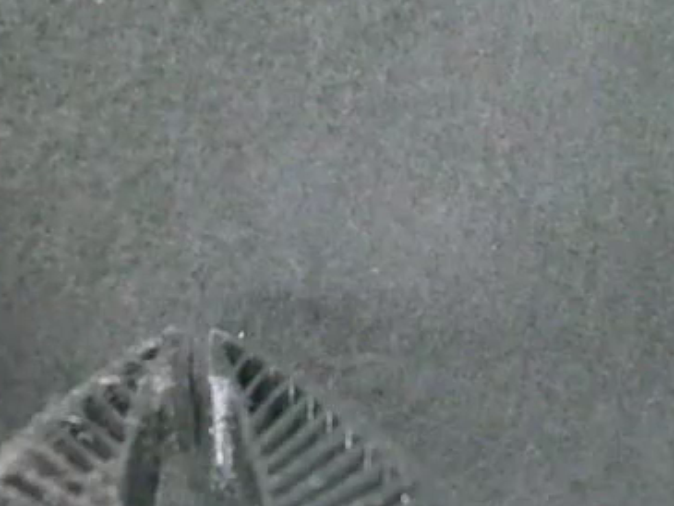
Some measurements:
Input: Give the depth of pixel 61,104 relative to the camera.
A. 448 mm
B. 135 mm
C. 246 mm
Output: B
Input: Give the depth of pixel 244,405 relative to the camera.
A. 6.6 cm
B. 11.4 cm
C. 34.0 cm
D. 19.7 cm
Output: B
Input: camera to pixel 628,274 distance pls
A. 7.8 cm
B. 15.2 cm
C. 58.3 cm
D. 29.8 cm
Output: B
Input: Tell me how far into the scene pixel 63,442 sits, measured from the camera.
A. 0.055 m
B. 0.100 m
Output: B
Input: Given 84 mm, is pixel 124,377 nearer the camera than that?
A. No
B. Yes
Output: A
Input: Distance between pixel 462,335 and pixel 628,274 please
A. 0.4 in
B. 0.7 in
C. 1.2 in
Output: C
